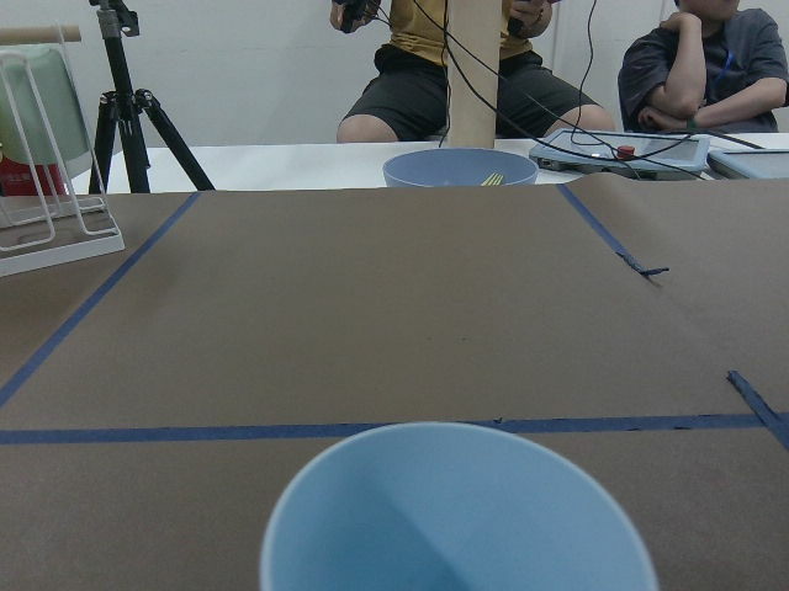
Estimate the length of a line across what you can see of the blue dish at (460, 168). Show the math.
Physical size ≈ 19.9 cm
Opposite edges: (382, 167), (538, 167)
Size in pixels = 538 - 382 = 156 px
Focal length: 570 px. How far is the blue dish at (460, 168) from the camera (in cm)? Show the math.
Depth = focal length · physical size / size in pixels = 570 · 19.9 / 156 = 72.7 cm
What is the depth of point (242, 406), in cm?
30.4
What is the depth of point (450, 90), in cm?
116.2
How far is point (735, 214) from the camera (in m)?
0.54
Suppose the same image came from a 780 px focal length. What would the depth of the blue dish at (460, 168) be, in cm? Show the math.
Depth = focal length · physical size / size in pixels = 780 · 19.9 / 156 = 99.5 cm
